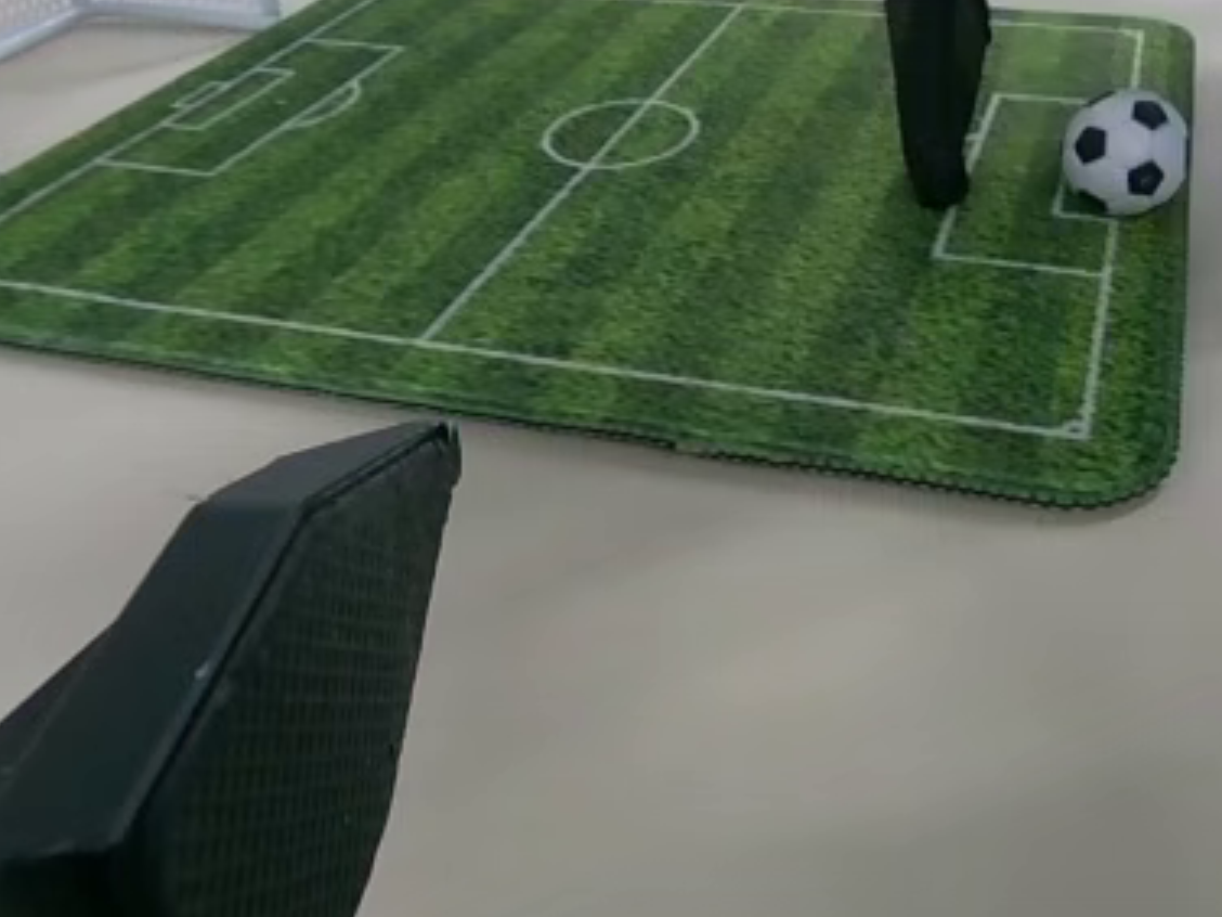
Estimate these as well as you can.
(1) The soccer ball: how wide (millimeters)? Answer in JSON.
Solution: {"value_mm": 22}
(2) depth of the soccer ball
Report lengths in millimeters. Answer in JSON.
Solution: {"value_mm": 226}
